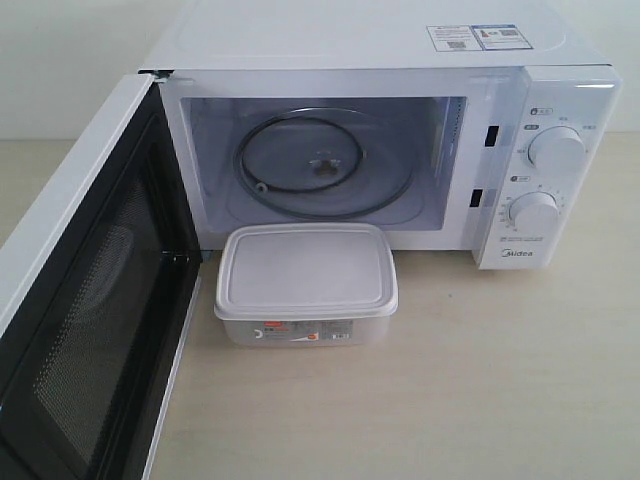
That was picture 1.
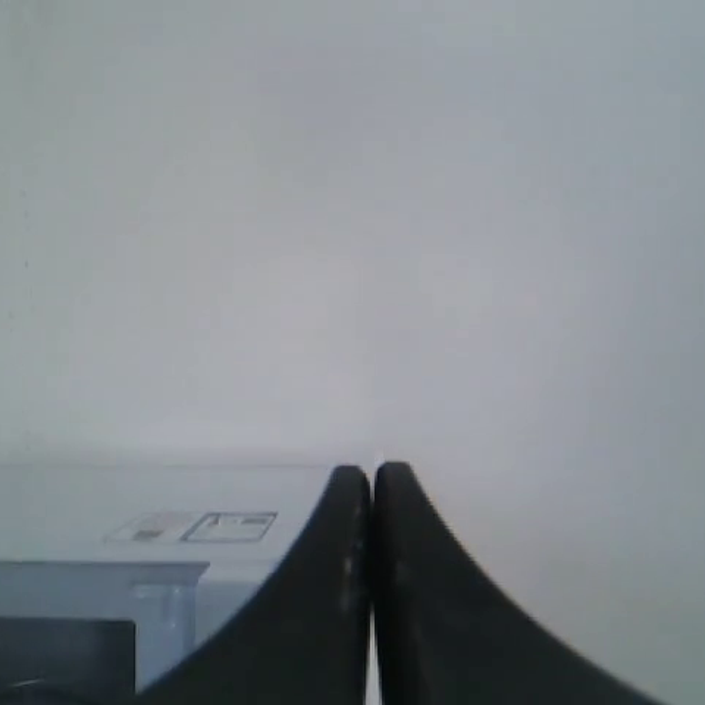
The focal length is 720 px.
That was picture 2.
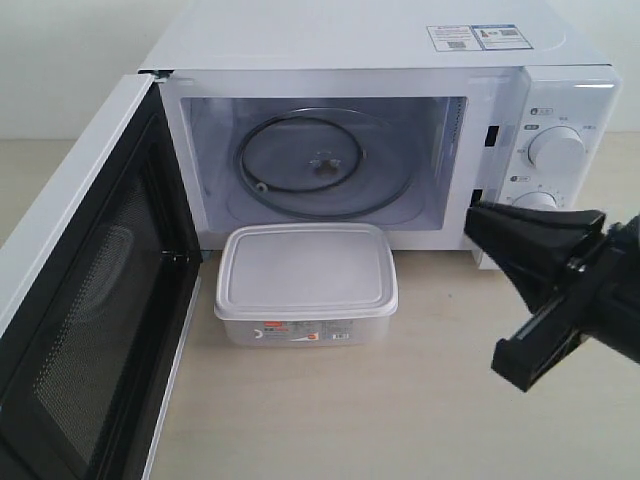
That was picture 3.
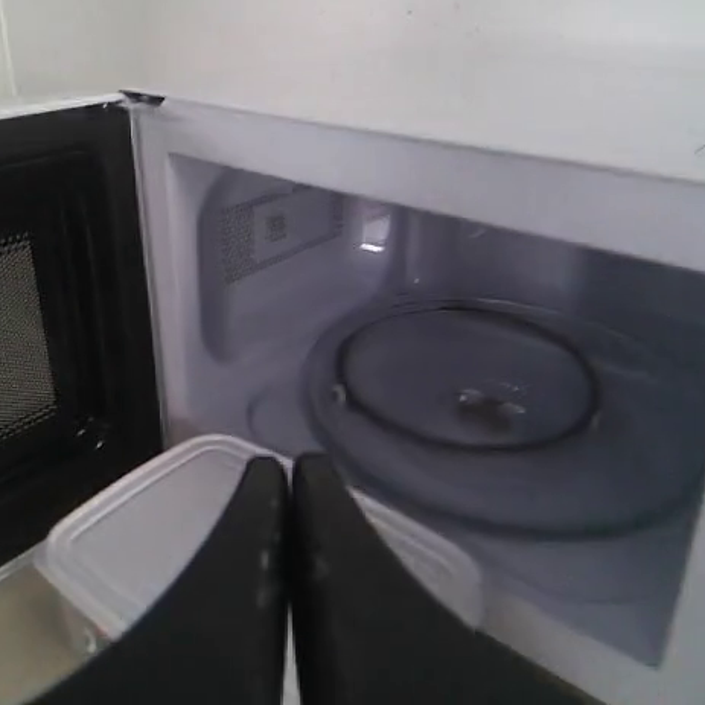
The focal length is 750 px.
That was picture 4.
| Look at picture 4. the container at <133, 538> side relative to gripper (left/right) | left |
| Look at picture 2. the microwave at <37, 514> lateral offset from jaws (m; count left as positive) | +0.219 |
